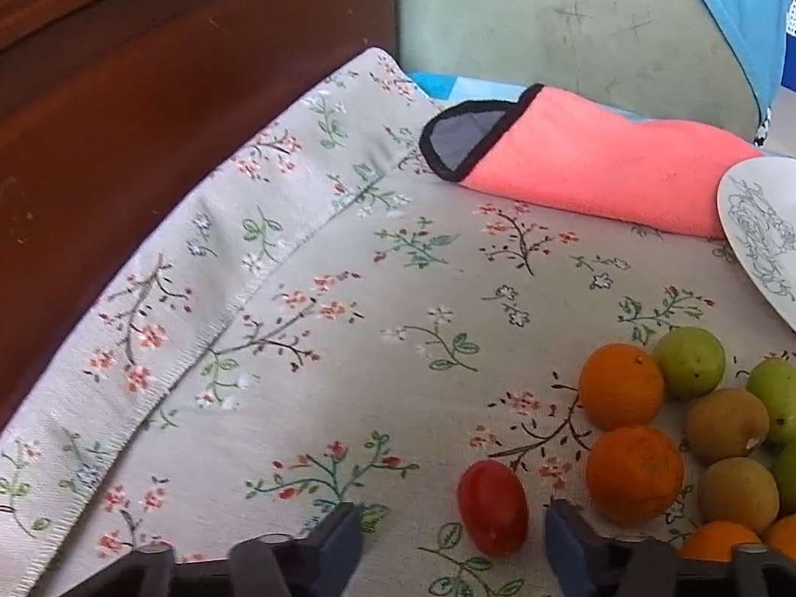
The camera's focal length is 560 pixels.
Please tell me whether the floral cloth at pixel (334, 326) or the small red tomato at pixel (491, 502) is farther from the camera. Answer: The floral cloth.
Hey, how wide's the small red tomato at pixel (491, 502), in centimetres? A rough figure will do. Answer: About 2 cm.
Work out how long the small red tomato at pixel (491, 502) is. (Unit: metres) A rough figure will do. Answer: About 0.03 m.
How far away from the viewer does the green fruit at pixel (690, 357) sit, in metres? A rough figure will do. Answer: About 0.19 m.
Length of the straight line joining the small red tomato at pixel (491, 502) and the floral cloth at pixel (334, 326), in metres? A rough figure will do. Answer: About 0.11 m.
